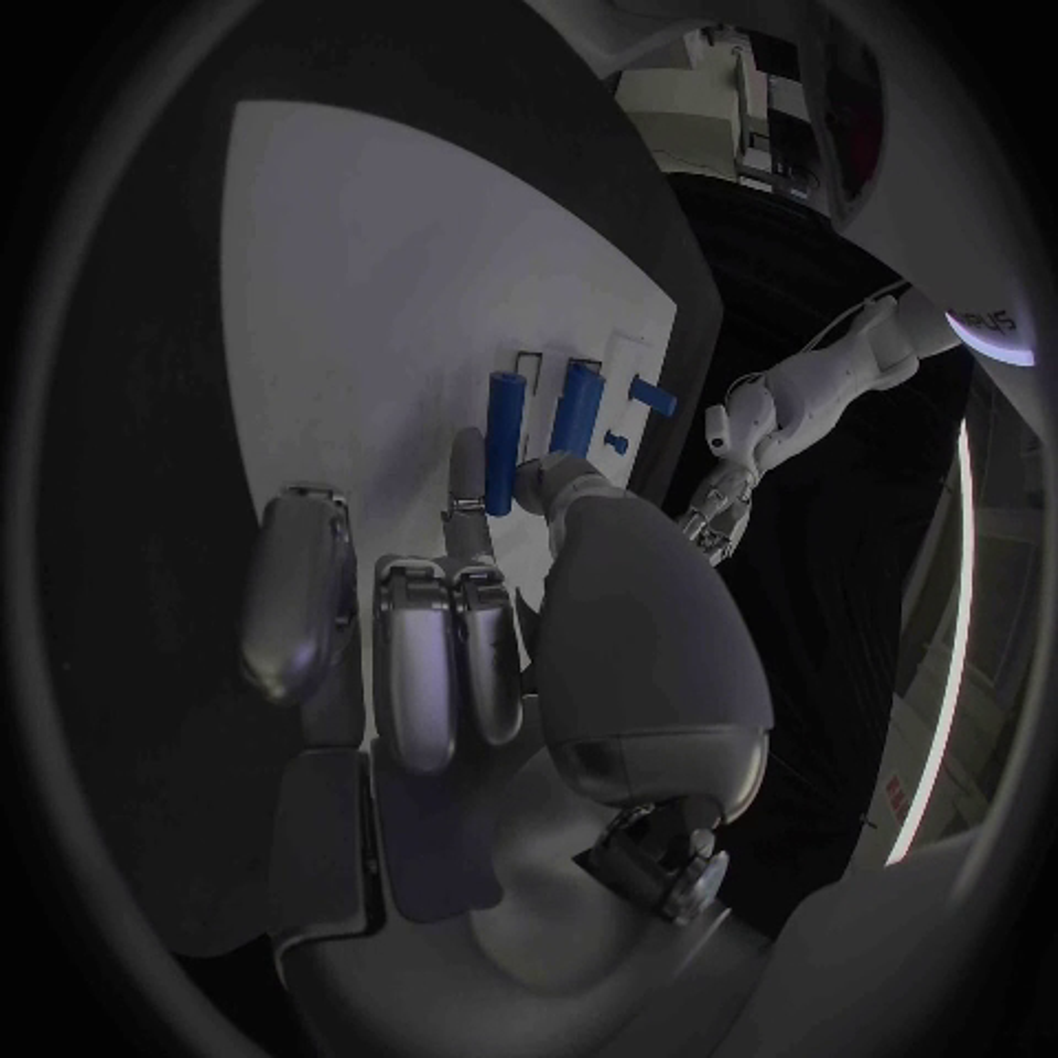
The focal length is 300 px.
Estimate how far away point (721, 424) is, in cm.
36.8
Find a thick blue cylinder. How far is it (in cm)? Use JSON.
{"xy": [578, 406], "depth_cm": 16.5}
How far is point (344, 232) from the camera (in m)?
0.07
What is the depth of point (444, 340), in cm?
11.6
